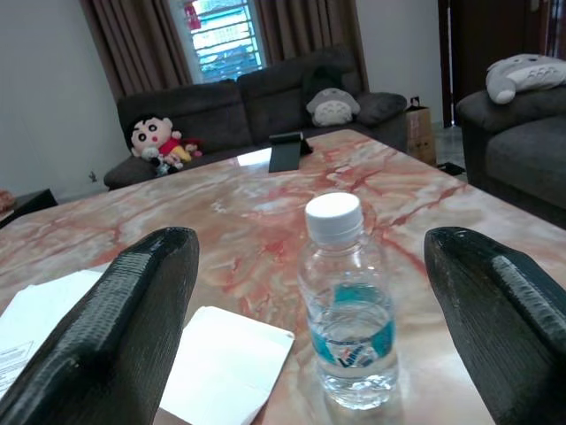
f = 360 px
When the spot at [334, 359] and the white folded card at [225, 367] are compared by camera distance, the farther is the white folded card at [225, 367].
